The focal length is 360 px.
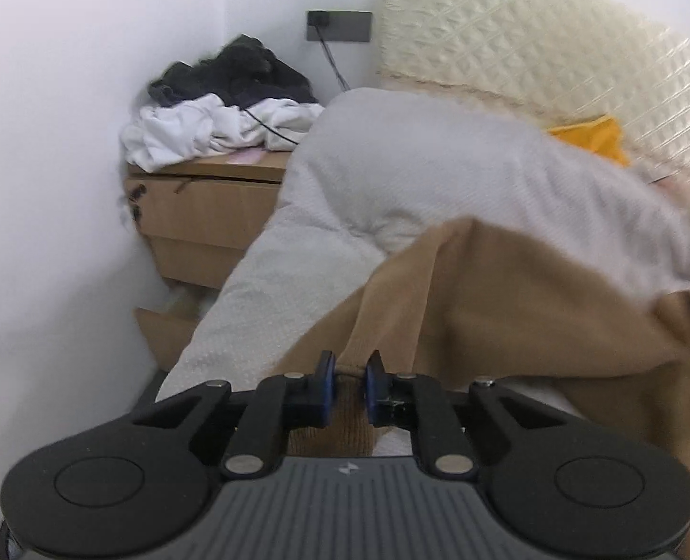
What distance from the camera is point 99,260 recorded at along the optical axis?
2.361 ft

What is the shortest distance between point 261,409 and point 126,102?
892 millimetres

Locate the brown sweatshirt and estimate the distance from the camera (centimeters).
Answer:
[517, 301], 26.8 centimeters

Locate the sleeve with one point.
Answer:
[398,287]

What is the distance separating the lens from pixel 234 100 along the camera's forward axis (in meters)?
0.710

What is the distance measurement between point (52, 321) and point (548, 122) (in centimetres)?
121.6

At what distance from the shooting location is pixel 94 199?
661 millimetres

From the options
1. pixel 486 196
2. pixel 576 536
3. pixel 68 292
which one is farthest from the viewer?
pixel 68 292

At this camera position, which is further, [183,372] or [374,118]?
[374,118]

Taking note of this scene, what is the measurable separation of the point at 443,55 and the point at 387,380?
0.832 meters

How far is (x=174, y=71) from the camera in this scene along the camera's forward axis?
0.639 metres

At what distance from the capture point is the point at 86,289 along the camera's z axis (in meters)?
0.690

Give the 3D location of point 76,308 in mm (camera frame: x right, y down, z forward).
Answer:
(-632, 66, 668)

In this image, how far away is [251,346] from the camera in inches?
12.19

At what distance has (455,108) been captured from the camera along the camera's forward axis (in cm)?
57.2

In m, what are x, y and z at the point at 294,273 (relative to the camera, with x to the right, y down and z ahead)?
(-0.056, -0.007, 0.396)

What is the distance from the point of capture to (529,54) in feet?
2.047

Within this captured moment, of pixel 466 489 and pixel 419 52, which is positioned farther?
pixel 419 52

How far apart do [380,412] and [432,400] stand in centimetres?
1.8
